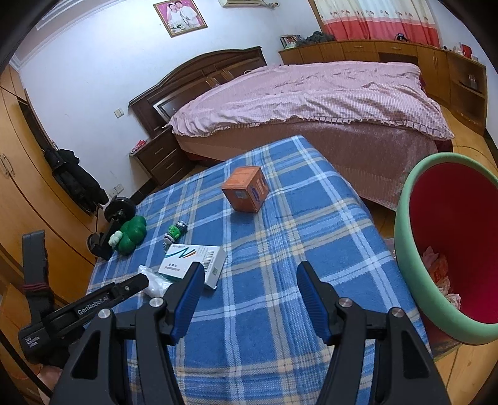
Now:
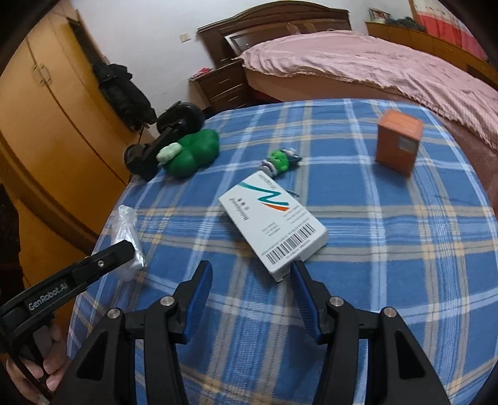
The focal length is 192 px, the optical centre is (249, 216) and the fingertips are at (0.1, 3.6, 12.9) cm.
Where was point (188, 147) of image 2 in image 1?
[126, 232]
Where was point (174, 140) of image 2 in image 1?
[118, 228]
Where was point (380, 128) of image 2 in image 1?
[223, 190]
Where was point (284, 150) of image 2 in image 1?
[177, 223]
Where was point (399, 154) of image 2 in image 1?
[241, 201]
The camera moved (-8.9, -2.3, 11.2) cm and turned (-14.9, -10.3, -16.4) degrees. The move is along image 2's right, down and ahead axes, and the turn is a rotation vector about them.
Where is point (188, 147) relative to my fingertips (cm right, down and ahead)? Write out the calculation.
Match in image 1: (126, 232)
Lens distortion: too large to triangulate
Estimated depth ≈ 24.4 cm
Right of the camera ≈ -8.5 cm
Down from the camera ≈ -9.6 cm
Offset = (right, down, depth) - fingertips = (-8.5, -9.6, 24.4) - (0.1, 3.6, 12.9) = (-8.6, -13.2, 11.5) cm
If I closed now, would that point be between the fingertips? no
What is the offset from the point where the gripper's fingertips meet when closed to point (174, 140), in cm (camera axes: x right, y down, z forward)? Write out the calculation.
Match in image 1: (118, 228)
Lens distortion: too large to triangulate
Estimated depth ≈ 28.8 cm
Right of the camera ≈ -12.7 cm
Down from the camera ≈ -12.9 cm
Offset = (right, down, depth) - fingertips = (-12.7, -12.9, 28.8) - (0.1, 3.6, 12.9) = (-12.8, -16.5, 15.9) cm
If I closed now, would that point be between the fingertips? no
